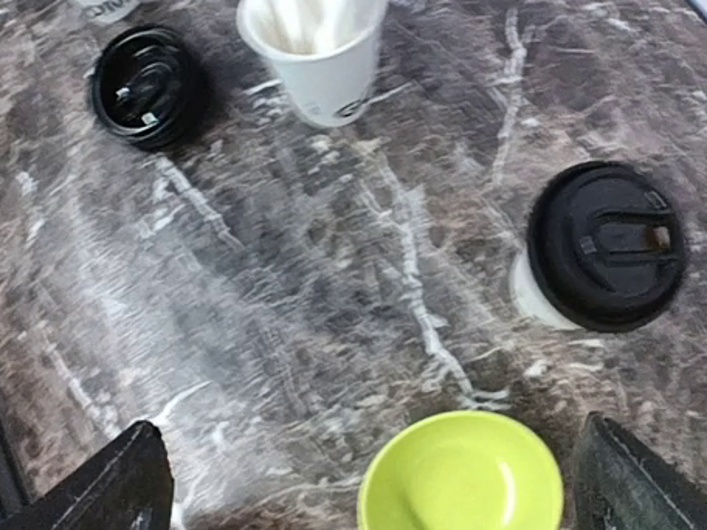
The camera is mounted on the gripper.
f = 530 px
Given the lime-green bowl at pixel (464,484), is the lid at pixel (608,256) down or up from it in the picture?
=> up
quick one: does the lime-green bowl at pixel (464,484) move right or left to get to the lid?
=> right
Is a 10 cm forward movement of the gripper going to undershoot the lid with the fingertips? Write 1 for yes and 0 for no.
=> 1
